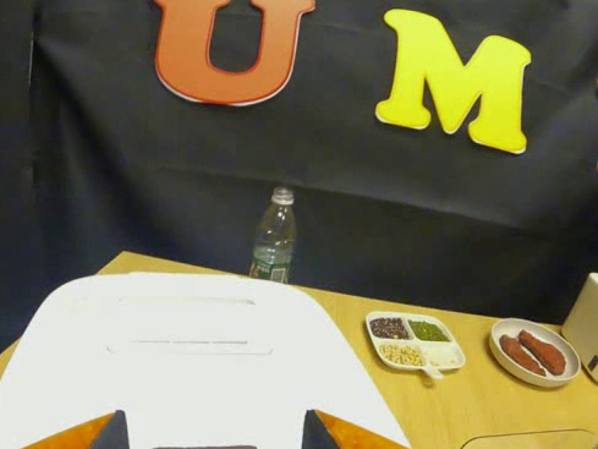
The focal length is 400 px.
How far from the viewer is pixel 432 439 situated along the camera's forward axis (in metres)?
0.361

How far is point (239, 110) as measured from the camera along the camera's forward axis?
0.691 m

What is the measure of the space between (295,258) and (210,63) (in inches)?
18.36

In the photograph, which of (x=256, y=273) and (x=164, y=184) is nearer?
(x=256, y=273)

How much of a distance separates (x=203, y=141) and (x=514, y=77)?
0.670 meters

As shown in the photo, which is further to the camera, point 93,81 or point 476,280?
point 476,280

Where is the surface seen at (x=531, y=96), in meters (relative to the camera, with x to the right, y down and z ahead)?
(0.518, -0.321, 0.698)

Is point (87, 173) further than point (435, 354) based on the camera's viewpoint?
Yes

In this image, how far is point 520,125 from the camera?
71.5cm

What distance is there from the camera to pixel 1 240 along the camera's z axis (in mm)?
616

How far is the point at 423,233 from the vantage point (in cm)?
78.1

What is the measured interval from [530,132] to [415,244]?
15.27 inches

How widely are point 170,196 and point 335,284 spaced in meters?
0.394

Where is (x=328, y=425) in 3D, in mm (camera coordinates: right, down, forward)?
(14, 86, 131)

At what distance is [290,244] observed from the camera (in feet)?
1.844

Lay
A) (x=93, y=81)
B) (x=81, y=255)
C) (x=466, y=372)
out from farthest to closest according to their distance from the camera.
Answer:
(x=81, y=255)
(x=93, y=81)
(x=466, y=372)

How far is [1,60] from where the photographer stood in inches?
20.35

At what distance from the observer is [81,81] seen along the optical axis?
64.4 centimetres

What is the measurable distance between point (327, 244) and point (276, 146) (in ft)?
0.784

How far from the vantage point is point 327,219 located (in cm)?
76.4

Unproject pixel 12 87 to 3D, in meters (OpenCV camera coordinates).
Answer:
(-0.535, -0.322, 0.562)

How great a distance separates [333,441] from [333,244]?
66.4 centimetres

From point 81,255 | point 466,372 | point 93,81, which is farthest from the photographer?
point 81,255
